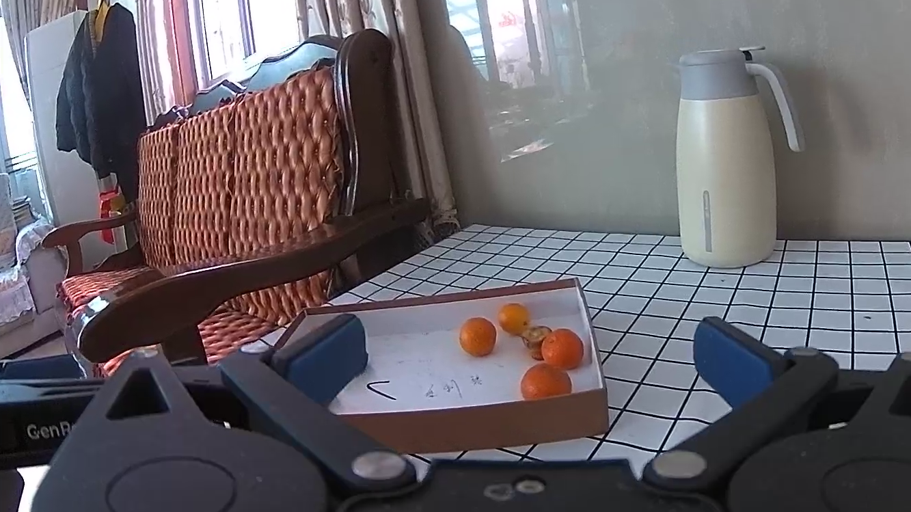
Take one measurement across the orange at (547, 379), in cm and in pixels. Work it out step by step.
Real size ≈ 4.1 cm
Edges: (521, 384), (569, 376)
Apparent size = √((569 − 521)² + (384 − 376)²) = 49 px
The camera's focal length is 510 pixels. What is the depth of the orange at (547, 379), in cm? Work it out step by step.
Depth = focal length × real size ÷ apparent size = 510 × 4.1 ÷ 49 = 42.7 cm
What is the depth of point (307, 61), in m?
0.99
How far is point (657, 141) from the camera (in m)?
0.77
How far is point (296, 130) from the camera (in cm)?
95.1
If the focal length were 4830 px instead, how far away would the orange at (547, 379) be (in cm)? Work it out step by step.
Depth = focal length × real size ÷ apparent size = 4830 × 4.1 ÷ 49 = 404.1 cm
